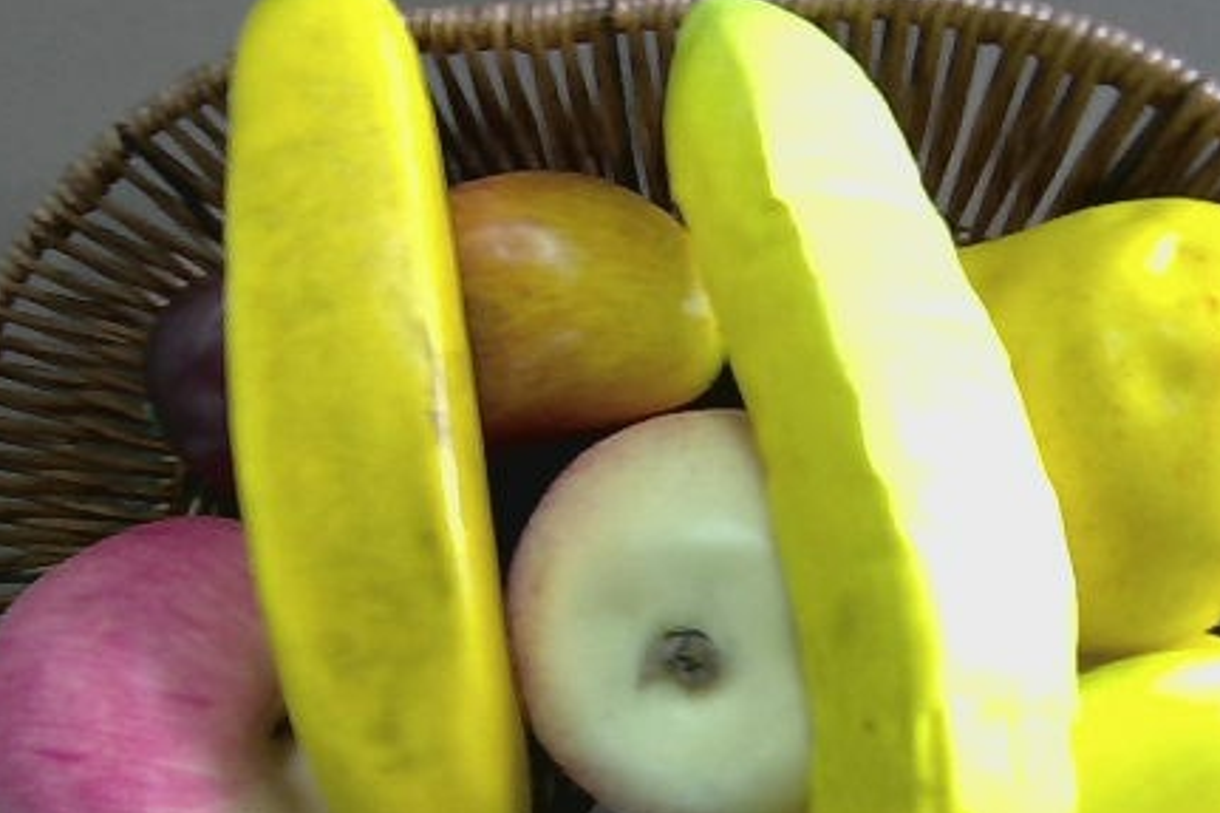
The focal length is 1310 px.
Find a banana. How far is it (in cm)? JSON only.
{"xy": [349, 369], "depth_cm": 21.3}
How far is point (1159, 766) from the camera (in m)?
0.209
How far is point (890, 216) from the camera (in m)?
0.195
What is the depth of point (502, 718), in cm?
21.9
